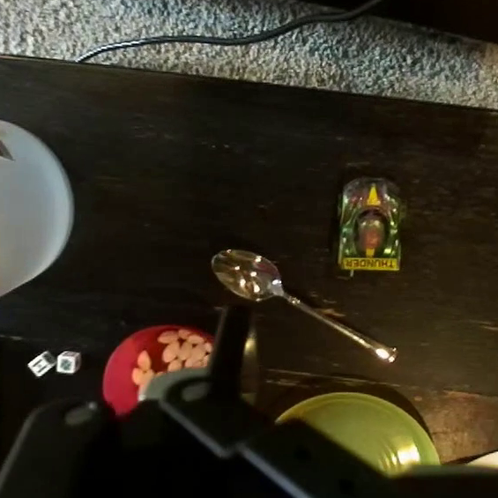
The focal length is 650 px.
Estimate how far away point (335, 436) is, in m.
0.632
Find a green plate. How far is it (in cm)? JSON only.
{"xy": [359, 419], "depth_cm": 62.7}
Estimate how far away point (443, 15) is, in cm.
82.9
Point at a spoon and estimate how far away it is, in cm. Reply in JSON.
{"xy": [245, 271], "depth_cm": 59.7}
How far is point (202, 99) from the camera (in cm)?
59.0
